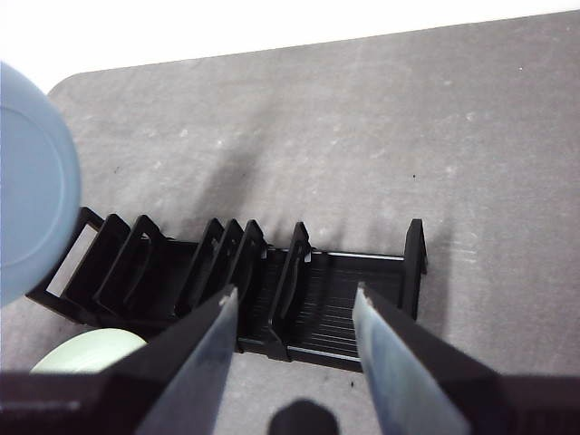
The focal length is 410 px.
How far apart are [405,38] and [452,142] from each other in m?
0.232

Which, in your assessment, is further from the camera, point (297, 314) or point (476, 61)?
point (476, 61)

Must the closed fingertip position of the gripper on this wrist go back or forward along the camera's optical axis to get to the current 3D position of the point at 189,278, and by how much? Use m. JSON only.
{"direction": "forward", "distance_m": 0.263}

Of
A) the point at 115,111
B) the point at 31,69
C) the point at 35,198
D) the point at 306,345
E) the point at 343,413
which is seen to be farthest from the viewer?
the point at 31,69

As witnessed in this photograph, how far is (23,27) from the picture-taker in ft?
2.789

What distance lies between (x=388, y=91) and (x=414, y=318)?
34.5 cm

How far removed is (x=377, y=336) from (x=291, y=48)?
679mm

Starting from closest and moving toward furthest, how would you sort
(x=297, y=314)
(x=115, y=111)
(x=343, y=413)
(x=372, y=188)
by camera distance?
(x=343, y=413)
(x=297, y=314)
(x=372, y=188)
(x=115, y=111)

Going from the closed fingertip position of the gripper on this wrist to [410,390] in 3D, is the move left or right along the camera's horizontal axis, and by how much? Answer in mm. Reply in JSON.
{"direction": "right", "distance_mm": 23}

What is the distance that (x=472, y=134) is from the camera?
479 mm

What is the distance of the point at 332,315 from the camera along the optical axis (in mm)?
400

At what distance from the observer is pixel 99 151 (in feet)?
2.290

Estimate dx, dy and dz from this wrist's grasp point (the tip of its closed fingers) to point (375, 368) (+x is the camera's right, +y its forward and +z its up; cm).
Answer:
(2.0, -1.3, -1.1)

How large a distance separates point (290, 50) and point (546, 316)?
55.9 cm

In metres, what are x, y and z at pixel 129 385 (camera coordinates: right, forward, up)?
(-0.026, 0.063, -0.026)

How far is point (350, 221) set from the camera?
0.463 meters

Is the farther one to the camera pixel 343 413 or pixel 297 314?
pixel 297 314

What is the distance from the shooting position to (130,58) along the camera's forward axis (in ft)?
2.762

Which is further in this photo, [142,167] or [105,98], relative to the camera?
[105,98]

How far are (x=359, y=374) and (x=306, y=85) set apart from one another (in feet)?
1.432

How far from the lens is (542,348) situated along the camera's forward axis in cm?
33.4

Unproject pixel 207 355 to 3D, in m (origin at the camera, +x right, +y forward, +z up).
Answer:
(-0.021, 0.097, -0.033)

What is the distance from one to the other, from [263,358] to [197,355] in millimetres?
330

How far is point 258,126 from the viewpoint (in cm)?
61.2

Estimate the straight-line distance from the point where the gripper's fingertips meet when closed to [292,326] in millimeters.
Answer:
283

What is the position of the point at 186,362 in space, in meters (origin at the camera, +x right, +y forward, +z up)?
(-0.023, 0.084, -0.030)

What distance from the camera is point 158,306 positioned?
1.519 ft
